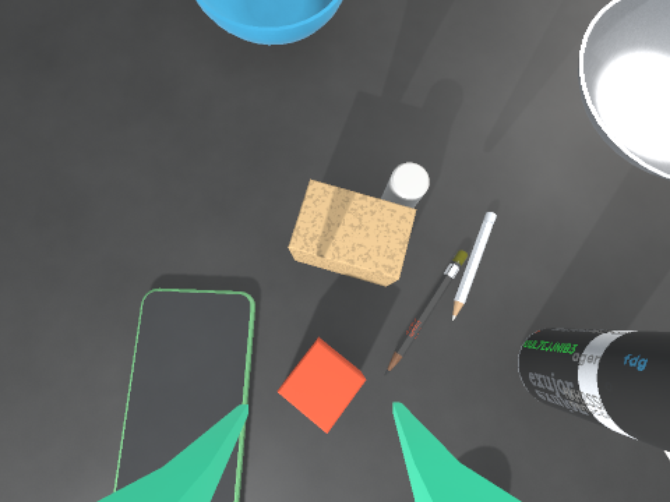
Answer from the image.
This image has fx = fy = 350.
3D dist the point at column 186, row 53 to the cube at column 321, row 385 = 11.0 inches
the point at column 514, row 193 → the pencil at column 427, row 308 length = 4.6 inches
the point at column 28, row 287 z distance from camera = 9.8 inches
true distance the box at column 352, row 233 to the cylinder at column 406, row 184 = 1.9 inches
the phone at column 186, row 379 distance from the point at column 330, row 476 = 4.5 inches
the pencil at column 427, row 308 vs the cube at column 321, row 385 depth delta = 1.6 inches
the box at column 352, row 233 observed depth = 8.3 inches
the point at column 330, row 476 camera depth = 9.0 inches
